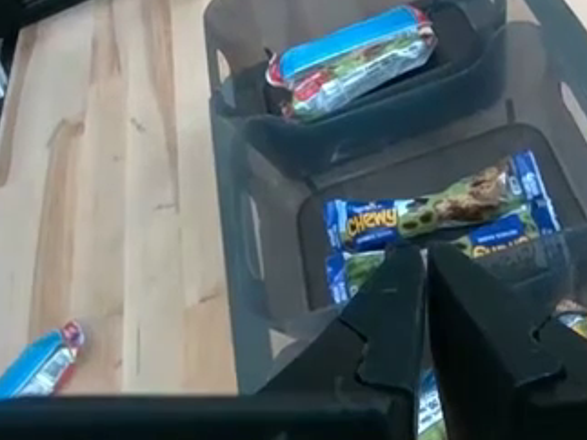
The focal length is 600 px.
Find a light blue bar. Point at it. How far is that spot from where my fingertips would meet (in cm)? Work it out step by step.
Where the fingertips would meet: at (435, 274), depth ≈ 10.9 cm
Light blue bar: at (353, 57), depth ≈ 43.9 cm
Ahead = object depth - fingertip depth = 43.9 - 10.9 = 33.0 cm
Right of the fingertips ≈ -2.9 cm
Down from the fingertips ≈ -10.4 cm
Distance = √(ahead² + right² + down²) = √(33.0² + (-2.9)² + (-10.4)²) = 34.7 cm
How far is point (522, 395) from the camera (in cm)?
6.0
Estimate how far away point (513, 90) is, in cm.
38.9
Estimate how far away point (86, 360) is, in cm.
38.9
